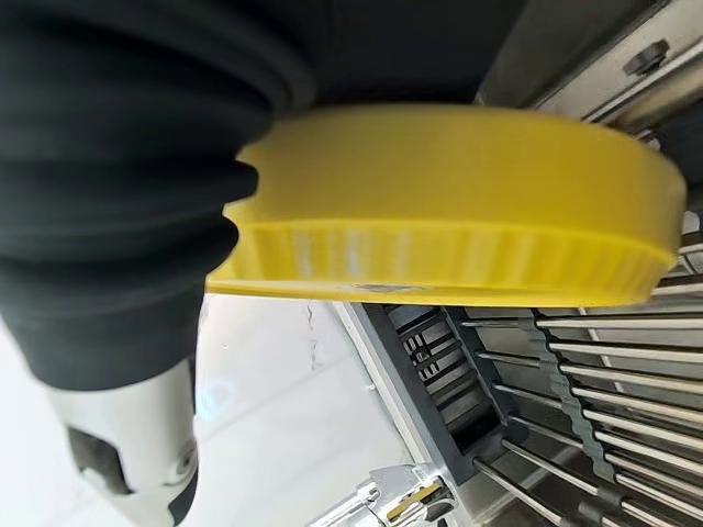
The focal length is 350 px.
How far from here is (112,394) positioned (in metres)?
0.070

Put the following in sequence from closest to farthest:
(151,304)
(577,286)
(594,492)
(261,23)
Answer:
(261,23) < (151,304) < (577,286) < (594,492)

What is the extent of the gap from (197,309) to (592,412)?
264mm

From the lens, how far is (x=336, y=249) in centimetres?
7.6

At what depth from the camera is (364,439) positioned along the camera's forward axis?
19.32 inches

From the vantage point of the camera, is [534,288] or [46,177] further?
[534,288]

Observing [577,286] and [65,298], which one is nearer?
[65,298]

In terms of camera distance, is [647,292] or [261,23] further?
[647,292]

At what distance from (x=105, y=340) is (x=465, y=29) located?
0.087 meters

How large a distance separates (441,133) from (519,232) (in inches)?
0.94

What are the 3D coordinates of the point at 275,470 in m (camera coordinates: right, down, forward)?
(-0.081, 0.256, 0.474)

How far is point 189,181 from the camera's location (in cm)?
5.4

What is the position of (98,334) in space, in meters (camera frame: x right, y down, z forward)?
(-0.041, 0.009, 0.061)

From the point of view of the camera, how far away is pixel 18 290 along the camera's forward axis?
0.167 ft

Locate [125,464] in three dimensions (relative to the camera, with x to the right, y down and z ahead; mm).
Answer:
(-47, 41, 79)

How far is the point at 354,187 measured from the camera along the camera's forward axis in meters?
0.070

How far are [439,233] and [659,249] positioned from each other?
0.057 metres

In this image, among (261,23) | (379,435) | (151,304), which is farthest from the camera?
(379,435)

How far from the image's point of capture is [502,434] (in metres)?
0.336

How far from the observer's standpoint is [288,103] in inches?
2.44

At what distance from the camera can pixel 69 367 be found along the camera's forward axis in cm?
6.3

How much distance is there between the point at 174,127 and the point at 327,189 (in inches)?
1.23

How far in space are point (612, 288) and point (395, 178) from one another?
0.212 ft
